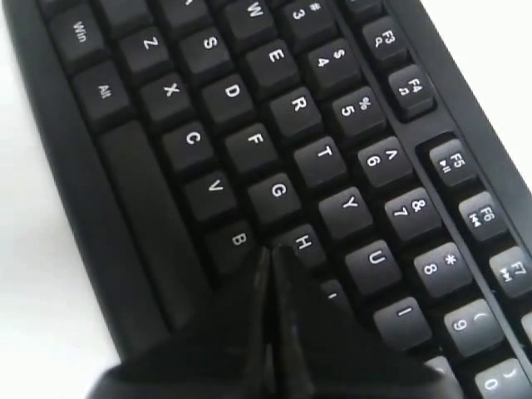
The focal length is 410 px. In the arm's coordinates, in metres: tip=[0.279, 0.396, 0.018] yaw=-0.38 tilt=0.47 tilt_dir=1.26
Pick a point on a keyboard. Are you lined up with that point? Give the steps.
Keyboard: at (214, 129)
Going straight down, the gripper lands at: (270, 291)
Error right in the image ~ -0.019 m
Error up in the image ~ 0.054 m
Image right, in the arm's axes = (cos(yaw), sin(yaw)) = (cos(-0.38), sin(-0.38)) = (0.929, -0.371)
Image up, in the arm's axes = (-sin(yaw), cos(yaw)) = (0.371, 0.929)
Move = error right * image right + error up * image up = -0.019 * (0.929, -0.371) + 0.054 * (0.371, 0.929) = (0.002, 0.057) m
Goal = tip + move = (0.279, 0.396) + (0.002, 0.057) = (0.281, 0.453) m
Distance to move = sqrt(0.002**2 + 0.057**2) = 0.057 m
Lined up (within 0.02 m)? 0.057 >= 0.02, so no
